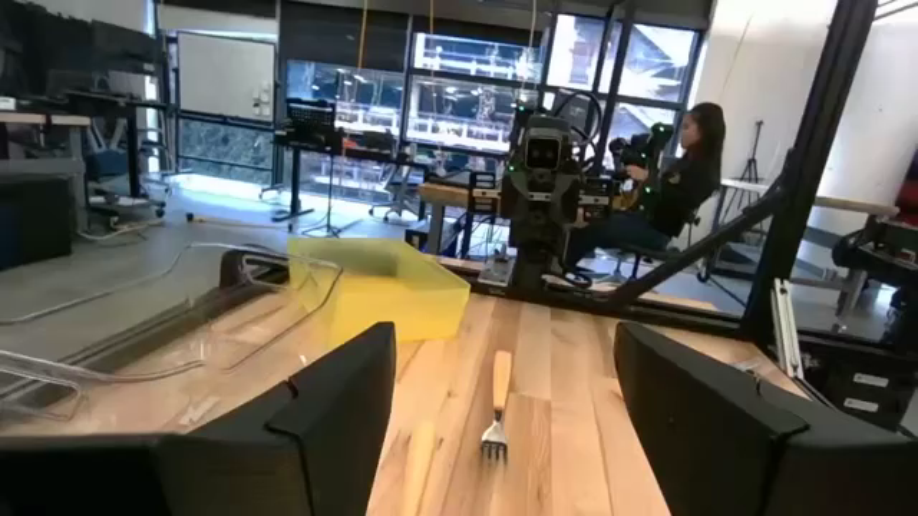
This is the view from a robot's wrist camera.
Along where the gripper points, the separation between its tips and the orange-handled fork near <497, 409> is 0.271 m.
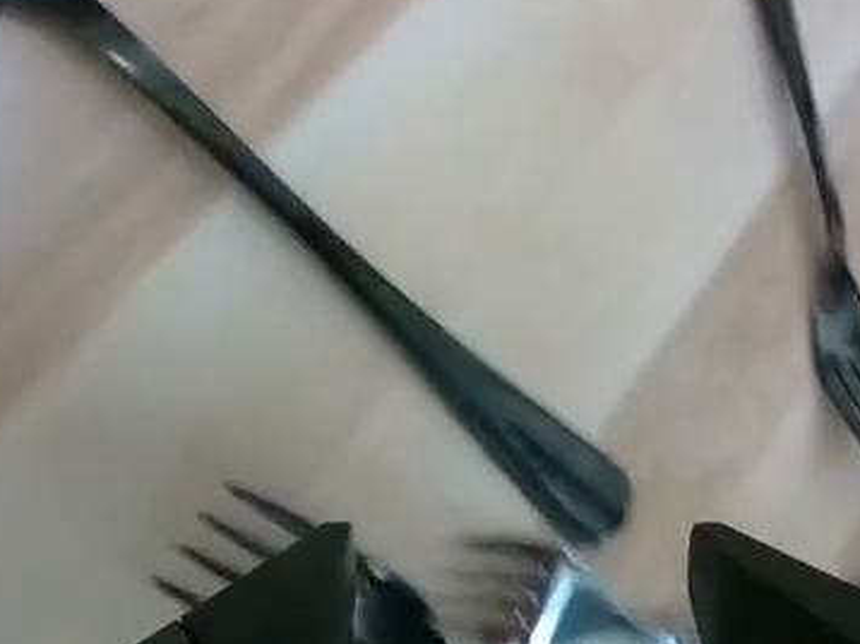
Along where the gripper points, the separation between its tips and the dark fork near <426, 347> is 0.042 m.
